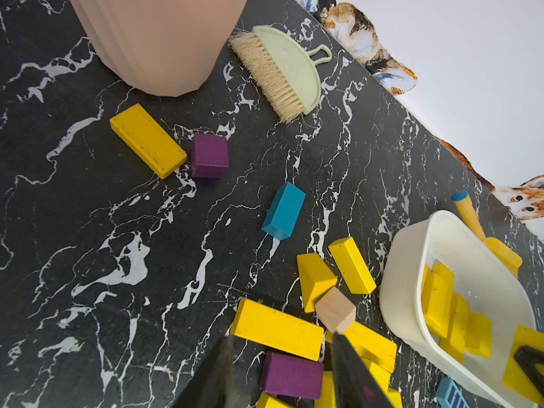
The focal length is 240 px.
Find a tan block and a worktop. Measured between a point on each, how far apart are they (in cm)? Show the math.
Tan block: at (334, 312), depth ≈ 23.3 cm
Worktop: at (57, 263), depth ≈ 17.5 cm
Gap across the image ≈ 22.0 cm
Depth gap = 23.3 - 17.5 = 5.8 cm
Straight-line distance = sqrt(gap across the image^2 + depth gap^2) = sqrt(22.0^2 + 5.8^2) = 22.8 cm
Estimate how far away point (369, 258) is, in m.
0.316
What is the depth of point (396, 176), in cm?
38.4
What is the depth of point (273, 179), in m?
0.277
